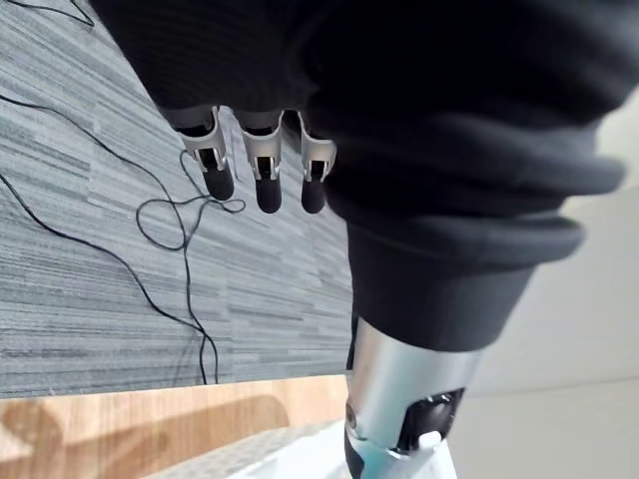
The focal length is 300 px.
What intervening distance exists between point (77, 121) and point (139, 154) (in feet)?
0.482

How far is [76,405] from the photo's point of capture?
16.5 cm

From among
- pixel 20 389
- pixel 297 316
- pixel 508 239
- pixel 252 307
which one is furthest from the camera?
pixel 297 316

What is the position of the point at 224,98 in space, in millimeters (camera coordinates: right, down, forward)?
(-25, -37, 73)

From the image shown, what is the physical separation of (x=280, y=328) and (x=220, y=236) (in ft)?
1.234

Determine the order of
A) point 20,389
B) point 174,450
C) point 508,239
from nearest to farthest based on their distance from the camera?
point 508,239 < point 174,450 < point 20,389

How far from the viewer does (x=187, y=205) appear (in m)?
0.912

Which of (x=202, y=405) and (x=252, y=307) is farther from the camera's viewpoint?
(x=252, y=307)

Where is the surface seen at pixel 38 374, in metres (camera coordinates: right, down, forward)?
(-0.487, 0.211, 0.505)

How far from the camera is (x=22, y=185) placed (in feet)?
1.920

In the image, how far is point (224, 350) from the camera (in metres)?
0.834

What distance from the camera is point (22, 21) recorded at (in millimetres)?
688

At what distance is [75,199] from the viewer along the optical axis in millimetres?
658

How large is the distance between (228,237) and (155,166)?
0.957 feet

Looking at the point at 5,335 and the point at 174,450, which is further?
the point at 5,335

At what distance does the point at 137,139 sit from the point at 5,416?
35.37 inches

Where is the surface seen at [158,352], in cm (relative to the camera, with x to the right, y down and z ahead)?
(-38.3, 23.5, 68.7)

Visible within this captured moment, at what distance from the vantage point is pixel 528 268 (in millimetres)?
60

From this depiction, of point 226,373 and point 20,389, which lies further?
point 226,373

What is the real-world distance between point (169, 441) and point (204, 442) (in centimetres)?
2.9

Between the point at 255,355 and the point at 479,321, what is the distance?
93.8 centimetres

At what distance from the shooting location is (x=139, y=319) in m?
0.679

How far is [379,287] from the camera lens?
2.59 inches
